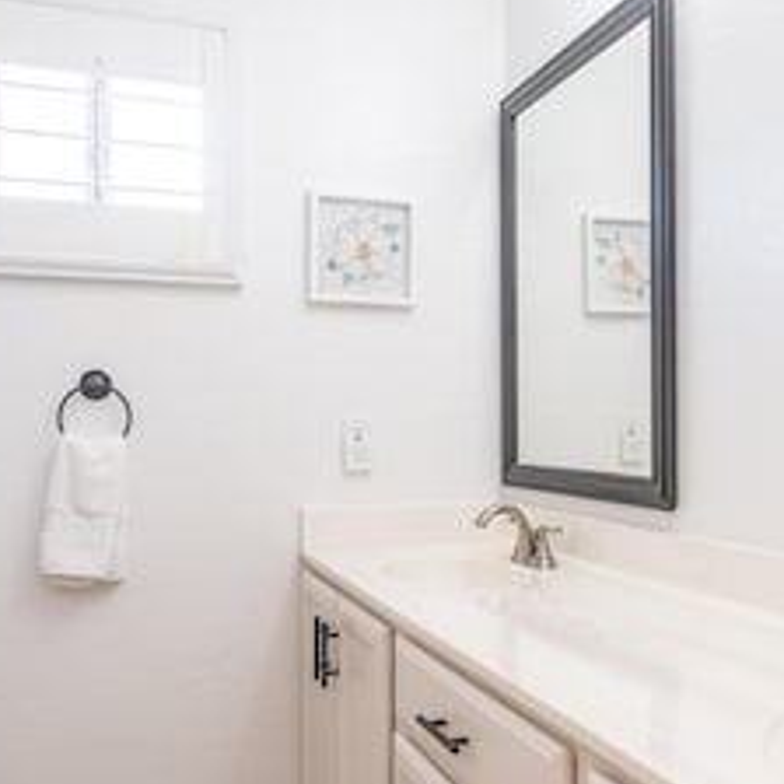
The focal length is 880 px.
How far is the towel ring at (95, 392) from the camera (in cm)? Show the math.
Opposite edges: (54, 413), (135, 414)
Physical span: about 17.6 cm
Apparent span = sqrt((135 - 54)^2 + (414 - 413)^2) = 81 px
Distance from the camera = focal length * physical span / apparent span = 880 * 17.6 / 81 = 191.2 cm
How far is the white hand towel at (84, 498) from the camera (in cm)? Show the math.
Opposite edges: (88, 432), (78, 584)
Physical span: about 32.1 cm
Apparent span = sqrt((88 - 78)^2 + (584 - 432)^2) = 152 px
Distance from the camera = focal length * physical span / apparent span = 880 * 32.1 / 152 = 185.8 cm
